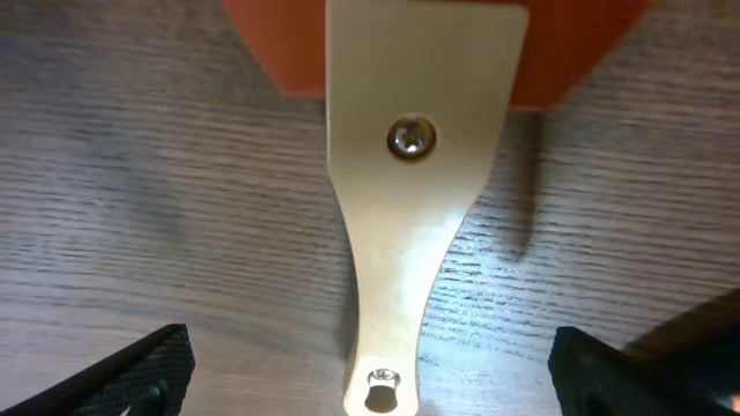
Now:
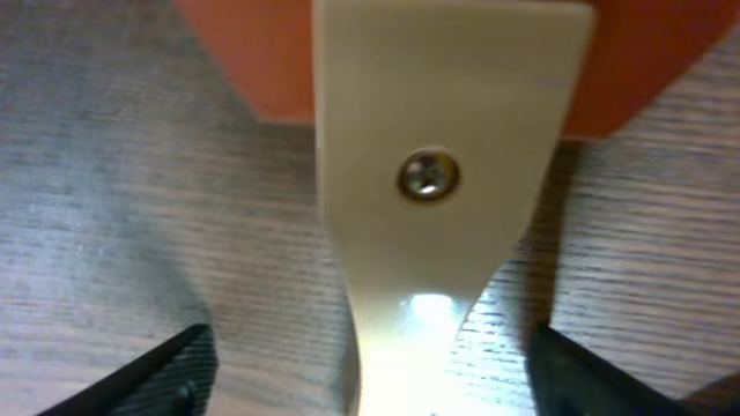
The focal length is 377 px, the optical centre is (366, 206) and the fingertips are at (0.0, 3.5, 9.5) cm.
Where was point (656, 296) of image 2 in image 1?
[605, 248]
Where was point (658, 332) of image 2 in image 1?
[609, 280]
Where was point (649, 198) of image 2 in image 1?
[594, 162]
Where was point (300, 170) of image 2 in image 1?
[310, 138]
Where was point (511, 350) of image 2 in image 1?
[487, 297]
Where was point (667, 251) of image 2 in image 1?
[612, 208]
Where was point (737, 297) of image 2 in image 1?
[672, 248]
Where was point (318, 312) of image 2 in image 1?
[323, 263]
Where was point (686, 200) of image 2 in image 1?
[624, 164]
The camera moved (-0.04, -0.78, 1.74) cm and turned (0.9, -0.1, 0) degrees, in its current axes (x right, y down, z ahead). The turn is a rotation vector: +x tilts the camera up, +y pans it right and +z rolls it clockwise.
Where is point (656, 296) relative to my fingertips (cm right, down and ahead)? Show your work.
Same point in image 1: (605, 248)
Lens distortion: small
Without the rotation = (605, 248) rotated by (-0.9, 0.1, 0) degrees = (606, 254)
Shift in x = 606 - 656 = -50 px
Pixels from centre = 606 - 366 = 240 px
Depth = (focal length * move right - pixels from centre * move ahead) / shift = (377 * (-0.04) - 240 * 1.74) / (-50) = (-15.08 - 417.6) / (-50) = -432.68 / (-50) = 8.7 cm
Right of the camera = (x - centre x) * depth / focal length = (656 - 366) * 8.7 / 377 = 6.7 cm
Down from the camera = (y - centre y) * depth / focal length = (296 - 206) * 8.7 / 377 = 2.1 cm
Offset = (right, down, depth) - fingertips = (6.7, 2.1, 8.7) - (0.0, 3.5, 9.5) = (6.7, -1.4, -0.8) cm
Would the fingertips close on that exact spot? no
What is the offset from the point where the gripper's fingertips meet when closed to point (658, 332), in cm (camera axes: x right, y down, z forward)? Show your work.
Same point in image 1: (609, 280)
Lens distortion: small
Without the rotation = (609, 280) rotated by (-0.9, 0.1, 0) degrees = (611, 286)
Shift in x = 611 - 658 = -47 px
Pixels from centre = 611 - 366 = 245 px
Depth = (focal length * move right - pixels from centre * move ahead) / shift = (377 * (-0.04) - 245 * 1.74) / (-47) = (-15.08 - 426.3) / (-47) = -441.38 / (-47) = 9.4 cm
Right of the camera ~ 7.4 cm
Down from the camera ~ 3.2 cm
Offset = (right, down, depth) - fingertips = (7.4, 3.2, 9.4) - (0.0, 3.5, 9.5) = (7.4, -0.3, -0.1) cm
Would the fingertips close on that exact spot? no
